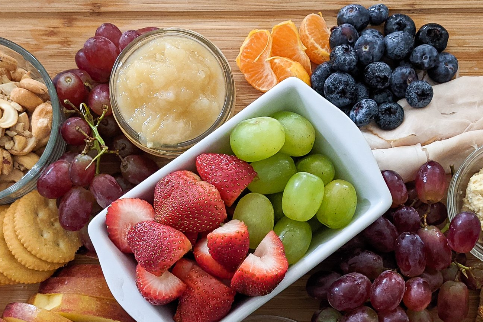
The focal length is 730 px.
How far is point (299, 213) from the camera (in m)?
0.425
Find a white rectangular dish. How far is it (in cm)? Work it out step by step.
Pixel: (323, 241)
Edges: (128, 311), (358, 128)
Size in the image = √((358 - 128)² + (311 - 128)²) = 294 px
Real size ≈ 17.1 cm
Depth = focal length × real size / size in the image = 730 × 17.1 / 294 = 42.5 cm
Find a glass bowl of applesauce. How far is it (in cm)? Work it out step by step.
Pixel: (170, 90)
Edges: (130, 139), (211, 43)
Size in the image = √((211 - 130)² + (139 - 43)²) = 126 px
Real size ≈ 8.0 cm
Depth = focal length × real size / size in the image = 730 × 8.0 / 126 = 46.3 cm
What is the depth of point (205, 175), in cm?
42.3
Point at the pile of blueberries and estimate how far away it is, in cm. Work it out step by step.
Pixel: (382, 65)
Edges: (310, 80), (451, 54)
Size in the image = √((451 - 310)² + (80 - 54)²) = 143 px
Real size ≈ 9.7 cm
Depth = focal length × real size / size in the image = 730 × 9.7 / 143 = 49.5 cm
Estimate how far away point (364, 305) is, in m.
0.474
